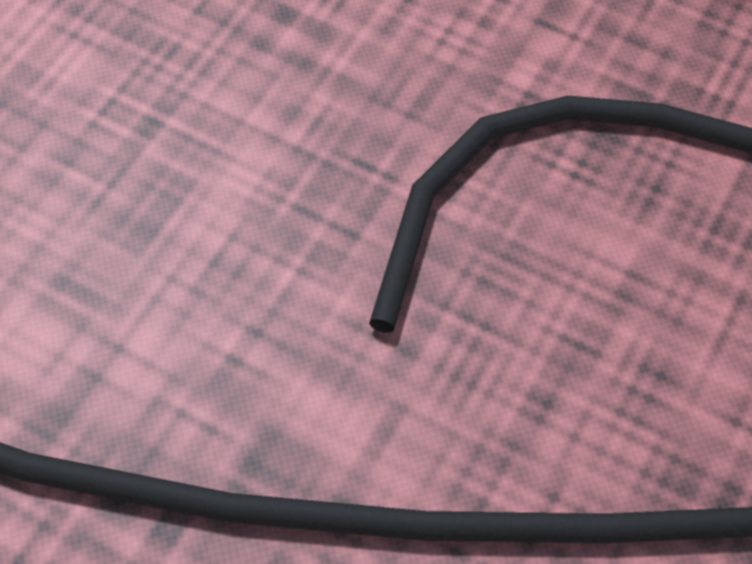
Prompt: Distance of the spot at (627, 514) from the lens?
Response: 10.9 inches

Prompt: How far is the spot at (402, 255) away from the spot at (627, 514)?
Response: 3.1 inches

Prompt: How far is the spot at (237, 22) from where the picture was taken?
Response: 13.8 inches

